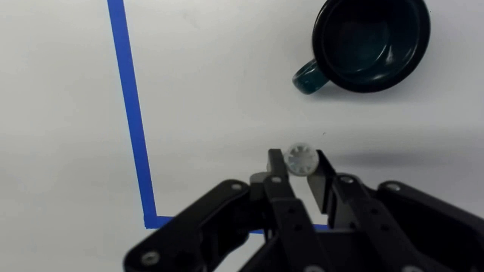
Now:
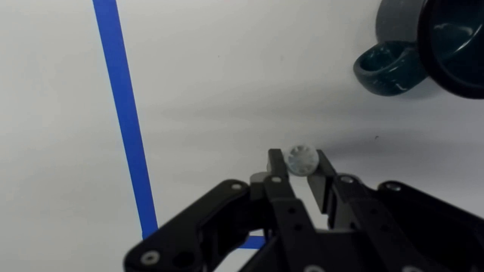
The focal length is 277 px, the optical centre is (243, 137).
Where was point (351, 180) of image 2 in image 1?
on the gripper
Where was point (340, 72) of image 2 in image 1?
[289, 82]
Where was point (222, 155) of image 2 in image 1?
[204, 150]
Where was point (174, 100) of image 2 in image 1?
[167, 107]
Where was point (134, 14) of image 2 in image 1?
[139, 45]
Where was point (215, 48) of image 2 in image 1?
[196, 67]
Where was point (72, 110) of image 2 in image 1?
[94, 116]
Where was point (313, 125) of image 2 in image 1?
[273, 125]
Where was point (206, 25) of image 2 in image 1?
[188, 51]
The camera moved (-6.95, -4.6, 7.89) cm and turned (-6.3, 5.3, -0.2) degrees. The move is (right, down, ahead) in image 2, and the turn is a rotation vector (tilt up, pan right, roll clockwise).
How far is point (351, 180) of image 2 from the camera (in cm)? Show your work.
Match in image 1: it moves with the camera, so can't triangulate
Depth ≈ 12.7 cm
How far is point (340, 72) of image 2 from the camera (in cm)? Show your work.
Match in image 1: (289, 82)
Lens distortion: small
Without the rotation = (289, 82) rotated by (6.3, -5.3, 0.2) degrees = (264, 50)
Shift in x = 264 - 340 = -76 px
Pixels from centre = 264 - 243 = 21 px
Depth = (focal length · move right - pixels from centre · move ahead) / shift = (277 · (-6.95) - 21 · 7.89) / (-76) = (-1925.15 - 165.69) / (-76) = -2090.84 / (-76) = 27.5 cm
